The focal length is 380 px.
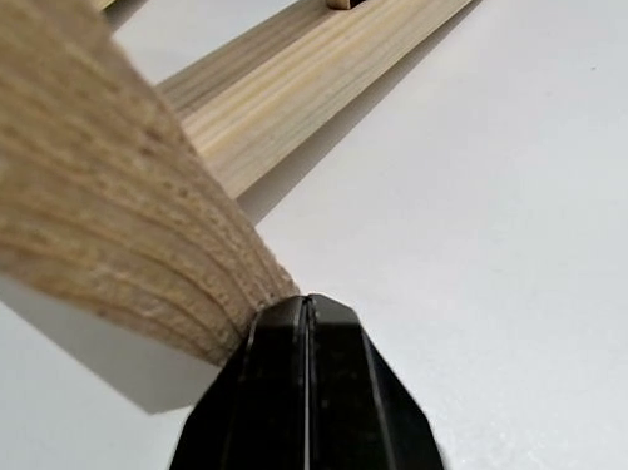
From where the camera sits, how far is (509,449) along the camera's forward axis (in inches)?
2.95

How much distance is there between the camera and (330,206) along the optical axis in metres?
0.124

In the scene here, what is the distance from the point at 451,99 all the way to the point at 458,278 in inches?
2.98

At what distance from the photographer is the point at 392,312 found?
0.098m

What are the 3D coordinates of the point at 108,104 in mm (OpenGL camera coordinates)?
(-31, 19, -59)

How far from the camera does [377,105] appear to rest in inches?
5.97

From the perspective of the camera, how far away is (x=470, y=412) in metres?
0.080

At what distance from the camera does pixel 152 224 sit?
0.065 m

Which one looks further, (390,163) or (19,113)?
(390,163)

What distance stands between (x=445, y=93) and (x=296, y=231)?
7.9cm

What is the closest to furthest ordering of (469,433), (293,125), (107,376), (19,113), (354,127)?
(19,113) < (469,433) < (107,376) < (293,125) < (354,127)

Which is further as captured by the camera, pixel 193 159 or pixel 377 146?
pixel 377 146

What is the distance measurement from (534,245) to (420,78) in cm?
8.4

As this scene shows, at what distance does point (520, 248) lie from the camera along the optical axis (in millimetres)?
104

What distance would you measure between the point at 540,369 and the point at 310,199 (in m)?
0.080

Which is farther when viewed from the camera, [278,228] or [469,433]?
[278,228]

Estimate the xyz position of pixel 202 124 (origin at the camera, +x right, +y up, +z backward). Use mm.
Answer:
(-30, 29, -107)

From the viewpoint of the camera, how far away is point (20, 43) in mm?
50

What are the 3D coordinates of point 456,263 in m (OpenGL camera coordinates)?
(0.039, -0.008, -0.104)

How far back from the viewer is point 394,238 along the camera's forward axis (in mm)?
113

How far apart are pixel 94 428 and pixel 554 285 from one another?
0.401 ft

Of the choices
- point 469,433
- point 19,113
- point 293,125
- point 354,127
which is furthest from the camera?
point 354,127

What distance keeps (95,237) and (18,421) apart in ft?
0.248
